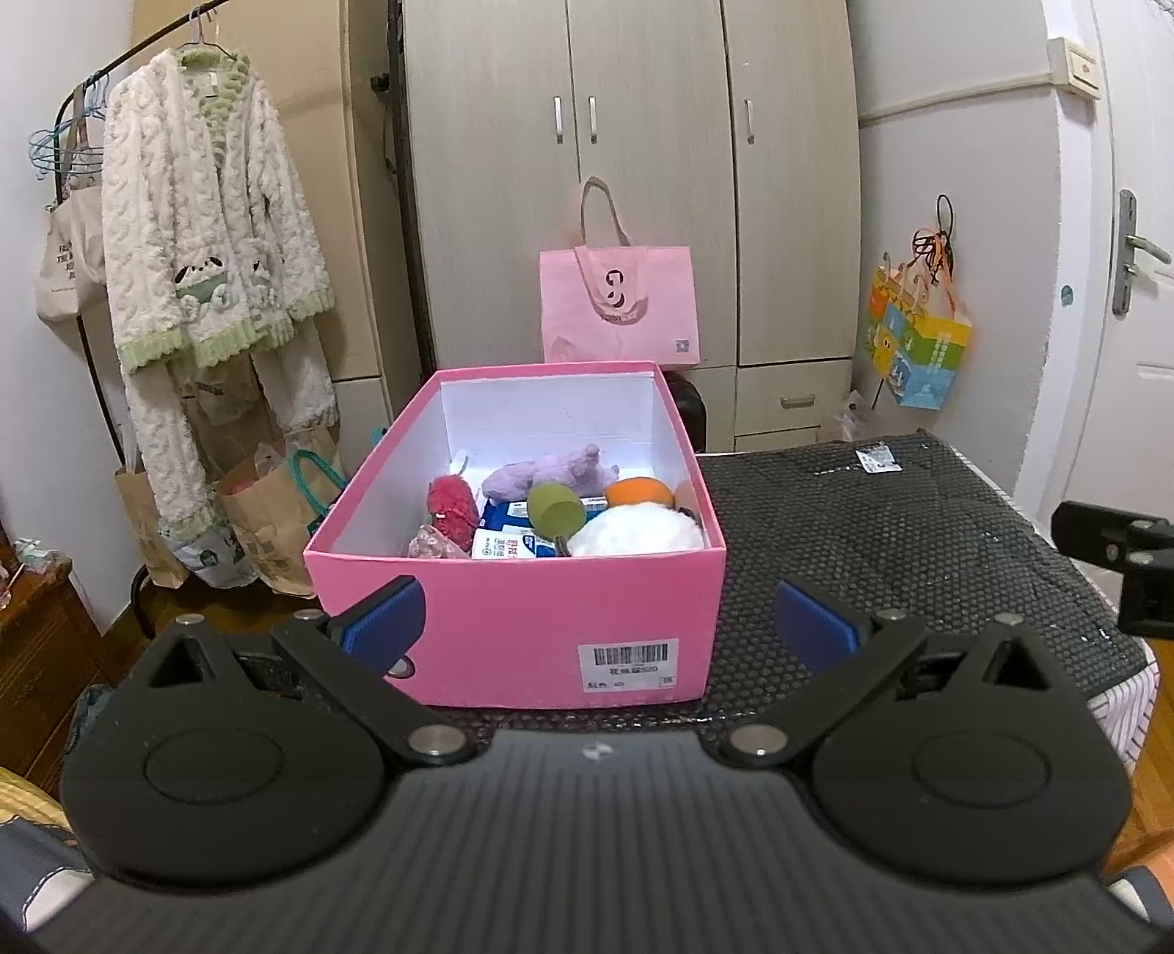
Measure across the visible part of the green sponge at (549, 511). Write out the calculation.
Physical size: about 4.2 cm
Edge pixels: (527, 513), (584, 508)
Size in pixels = sqrt((584 - 527)^2 + (513 - 508)^2) = 57 px
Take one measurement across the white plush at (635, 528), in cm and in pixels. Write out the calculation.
Physical size: about 6.1 cm
Edge pixels: (578, 532), (697, 525)
Size in pixels = sqrt((697 - 578)^2 + (532 - 525)^2) = 119 px
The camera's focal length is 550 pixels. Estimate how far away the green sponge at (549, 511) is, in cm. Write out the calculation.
Distance = focal length * physical size / size in pixels = 550 * 4.2 / 57 = 40.5 cm
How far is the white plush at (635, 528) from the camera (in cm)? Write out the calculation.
Distance = focal length * physical size / size in pixels = 550 * 6.1 / 119 = 28.2 cm
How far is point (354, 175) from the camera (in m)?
1.083
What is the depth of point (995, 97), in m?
0.603
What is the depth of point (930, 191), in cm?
89.7
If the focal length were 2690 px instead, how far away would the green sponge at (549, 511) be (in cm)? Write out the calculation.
Distance = focal length * physical size / size in pixels = 2690 * 4.2 / 57 = 198.2 cm
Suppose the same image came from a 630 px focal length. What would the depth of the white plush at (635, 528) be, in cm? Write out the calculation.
Distance = focal length * physical size / size in pixels = 630 * 6.1 / 119 = 32.3 cm
